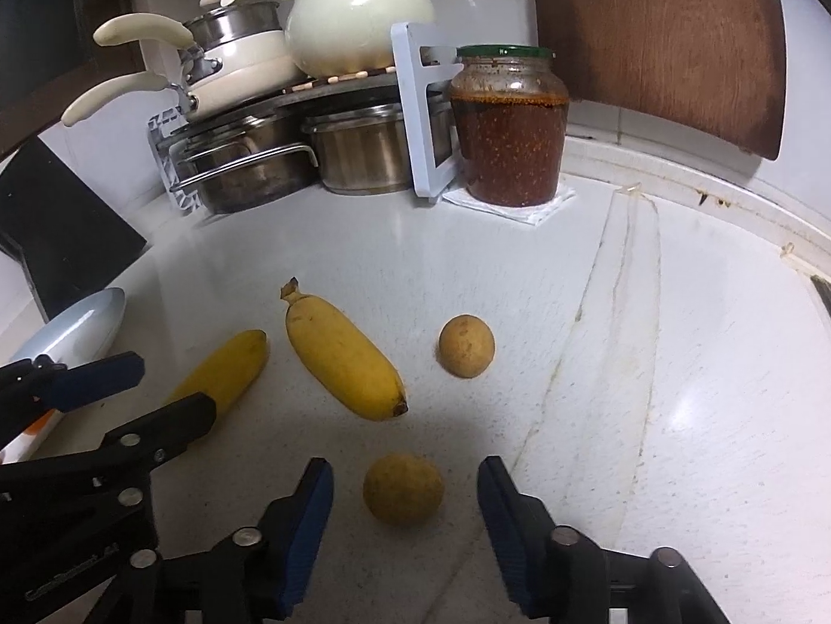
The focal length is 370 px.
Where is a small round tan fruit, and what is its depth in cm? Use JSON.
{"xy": [403, 490], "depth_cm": 11.8}
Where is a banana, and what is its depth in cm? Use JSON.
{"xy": [347, 363], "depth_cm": 15.7}
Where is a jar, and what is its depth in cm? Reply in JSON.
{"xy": [510, 104], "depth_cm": 21.8}
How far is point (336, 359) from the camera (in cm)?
16.0
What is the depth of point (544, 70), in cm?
20.5
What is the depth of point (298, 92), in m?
0.26
